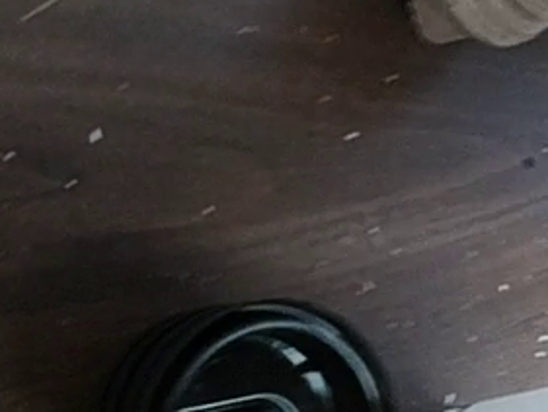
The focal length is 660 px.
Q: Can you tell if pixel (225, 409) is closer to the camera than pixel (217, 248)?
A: Yes
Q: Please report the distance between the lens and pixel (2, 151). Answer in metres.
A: 0.216 m
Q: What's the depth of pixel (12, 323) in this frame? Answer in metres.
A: 0.203 m
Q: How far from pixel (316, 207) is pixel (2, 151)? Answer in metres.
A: 0.132 m
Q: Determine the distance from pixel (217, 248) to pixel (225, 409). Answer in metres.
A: 0.077 m
